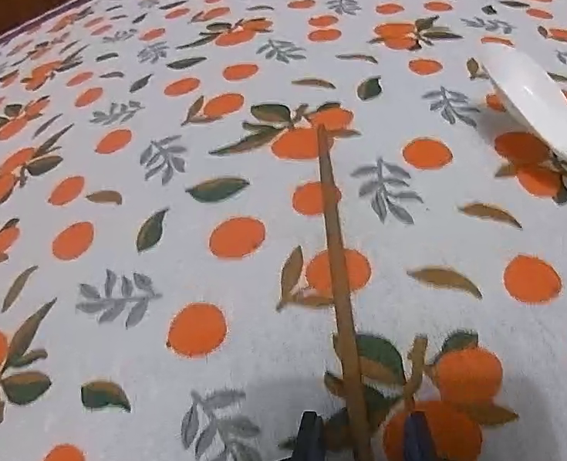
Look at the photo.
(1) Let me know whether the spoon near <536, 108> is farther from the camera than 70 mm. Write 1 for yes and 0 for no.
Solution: 1
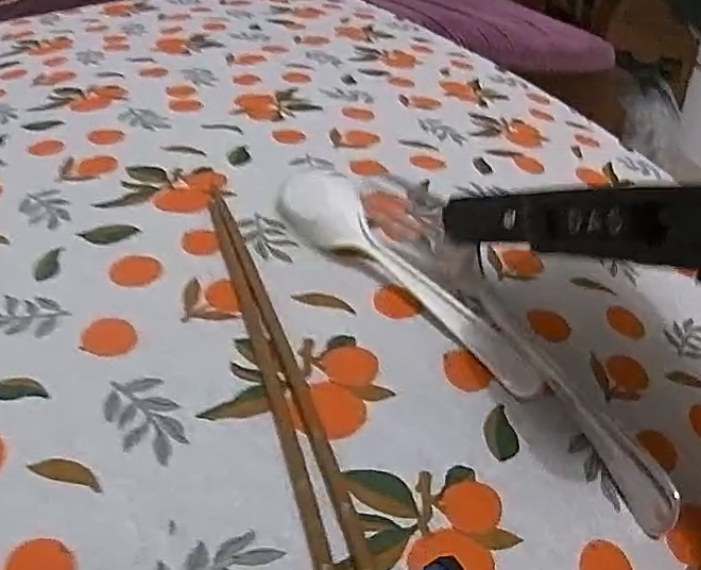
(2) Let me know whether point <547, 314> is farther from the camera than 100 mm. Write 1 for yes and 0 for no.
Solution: 1
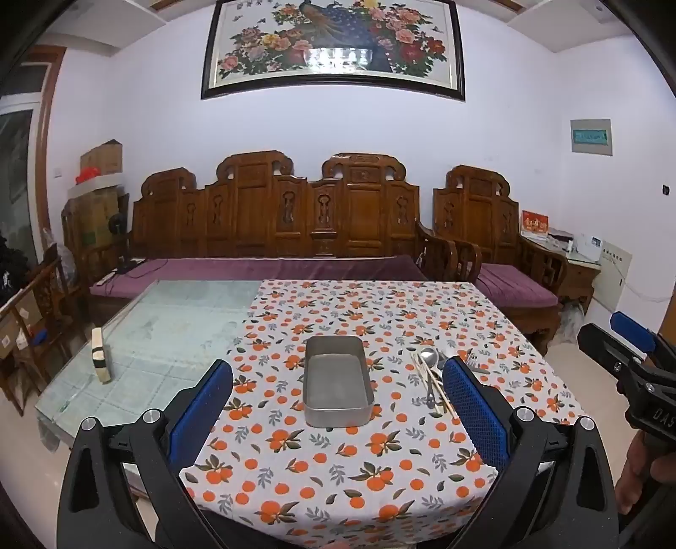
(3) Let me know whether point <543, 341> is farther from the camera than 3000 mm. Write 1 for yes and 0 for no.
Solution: 0
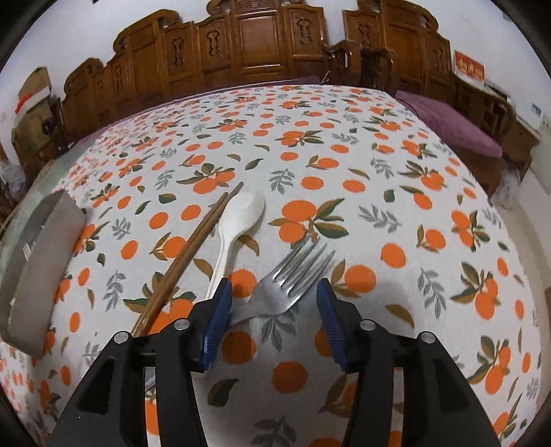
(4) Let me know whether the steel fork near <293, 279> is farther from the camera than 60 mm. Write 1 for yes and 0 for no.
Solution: 1
